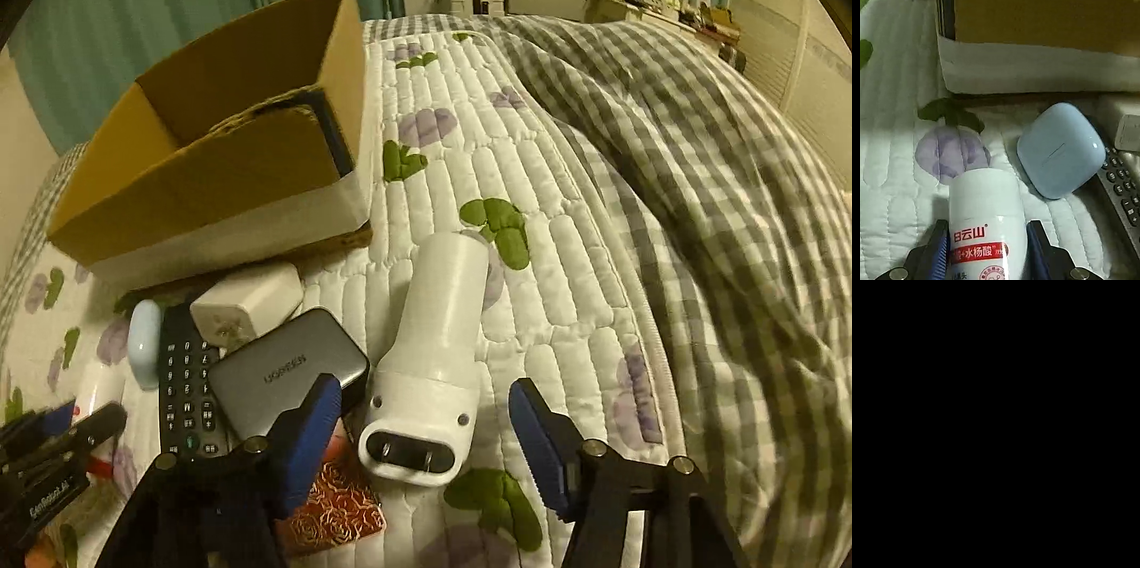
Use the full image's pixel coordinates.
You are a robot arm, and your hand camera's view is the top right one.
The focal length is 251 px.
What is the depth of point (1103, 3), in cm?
8.8
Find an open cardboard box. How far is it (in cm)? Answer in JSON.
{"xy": [1062, 16], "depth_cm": 9.6}
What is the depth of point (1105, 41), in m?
0.112
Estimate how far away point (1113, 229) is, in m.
0.133
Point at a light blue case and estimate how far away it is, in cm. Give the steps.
Pixel: (1058, 154)
Edge pixels: (1035, 119), (1083, 183)
Size in pixels = √((1083 - 1035)² + (183 - 119)²) = 80 px
True size ≈ 4.6 cm
Depth = focal length · true size / size in pixels = 251 · 4.6 / 80 = 14.4 cm
